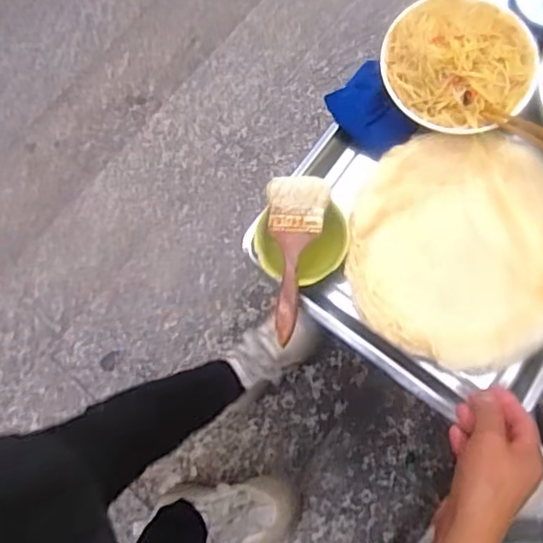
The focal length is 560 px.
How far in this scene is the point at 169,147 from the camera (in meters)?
1.52

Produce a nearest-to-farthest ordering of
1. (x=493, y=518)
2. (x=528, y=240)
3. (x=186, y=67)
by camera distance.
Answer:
(x=493, y=518)
(x=528, y=240)
(x=186, y=67)

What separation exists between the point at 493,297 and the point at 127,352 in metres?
0.88

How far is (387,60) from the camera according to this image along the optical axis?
66.6 cm

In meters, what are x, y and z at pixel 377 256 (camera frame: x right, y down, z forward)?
(0.132, -0.020, 0.695)

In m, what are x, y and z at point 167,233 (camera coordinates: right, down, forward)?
(-0.216, -0.099, 1.358)

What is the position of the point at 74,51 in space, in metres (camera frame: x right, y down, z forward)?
(-0.546, -0.637, 1.676)

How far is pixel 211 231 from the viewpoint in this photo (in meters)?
1.33

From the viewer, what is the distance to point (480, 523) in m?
0.38

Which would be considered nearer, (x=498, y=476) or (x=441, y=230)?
(x=498, y=476)

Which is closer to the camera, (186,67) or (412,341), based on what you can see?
(412,341)

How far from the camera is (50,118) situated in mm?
1676

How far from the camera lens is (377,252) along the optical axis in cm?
69.5

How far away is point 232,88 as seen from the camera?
1.50m

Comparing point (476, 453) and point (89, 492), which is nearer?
point (476, 453)

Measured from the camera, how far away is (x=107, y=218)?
154.0 centimetres

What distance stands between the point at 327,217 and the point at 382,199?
7.2 centimetres

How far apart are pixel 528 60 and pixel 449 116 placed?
13.5 centimetres

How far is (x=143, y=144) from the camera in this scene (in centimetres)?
153.4

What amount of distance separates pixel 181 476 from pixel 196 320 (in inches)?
11.70

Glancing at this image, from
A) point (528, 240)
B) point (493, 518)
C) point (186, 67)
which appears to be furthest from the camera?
point (186, 67)

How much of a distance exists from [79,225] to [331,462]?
2.888 ft
